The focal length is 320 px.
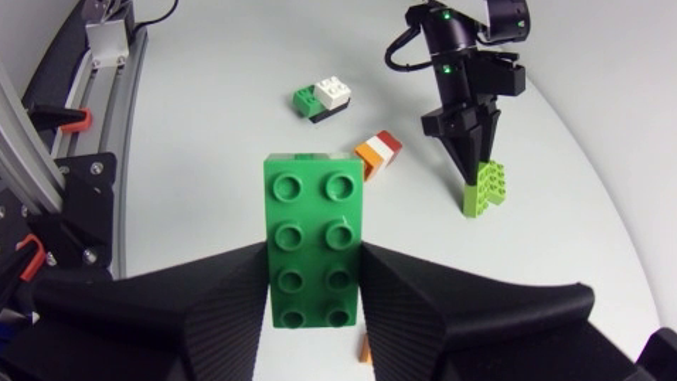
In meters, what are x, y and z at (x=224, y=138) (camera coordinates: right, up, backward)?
(-0.133, 0.060, -0.357)

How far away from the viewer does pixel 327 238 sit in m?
0.10

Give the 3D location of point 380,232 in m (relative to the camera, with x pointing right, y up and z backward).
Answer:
(0.045, -0.046, -0.346)

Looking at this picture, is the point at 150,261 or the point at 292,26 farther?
the point at 292,26

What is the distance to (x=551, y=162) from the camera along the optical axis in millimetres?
527

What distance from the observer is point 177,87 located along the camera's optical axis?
0.38 meters

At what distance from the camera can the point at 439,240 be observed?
1.188ft

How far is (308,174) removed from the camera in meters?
0.10

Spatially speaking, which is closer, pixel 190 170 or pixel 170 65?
pixel 190 170

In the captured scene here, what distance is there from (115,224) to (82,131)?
124 millimetres

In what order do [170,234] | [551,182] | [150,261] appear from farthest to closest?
1. [551,182]
2. [170,234]
3. [150,261]

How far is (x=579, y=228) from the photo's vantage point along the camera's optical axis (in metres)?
0.45

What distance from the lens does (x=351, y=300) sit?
110 mm

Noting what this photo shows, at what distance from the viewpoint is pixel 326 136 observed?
1.316 feet

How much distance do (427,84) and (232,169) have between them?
374 millimetres

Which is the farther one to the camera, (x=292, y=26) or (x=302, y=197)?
(x=292, y=26)

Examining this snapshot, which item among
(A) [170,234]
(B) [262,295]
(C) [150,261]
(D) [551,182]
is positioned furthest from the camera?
(D) [551,182]

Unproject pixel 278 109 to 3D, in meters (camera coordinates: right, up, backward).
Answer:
(-0.078, 0.105, -0.405)

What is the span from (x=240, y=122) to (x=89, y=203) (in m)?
0.21

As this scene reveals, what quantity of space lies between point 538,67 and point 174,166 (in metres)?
0.85

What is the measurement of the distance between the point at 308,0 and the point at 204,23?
0.815 ft

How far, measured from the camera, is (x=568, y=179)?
0.52m

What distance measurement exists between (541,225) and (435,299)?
48.1cm
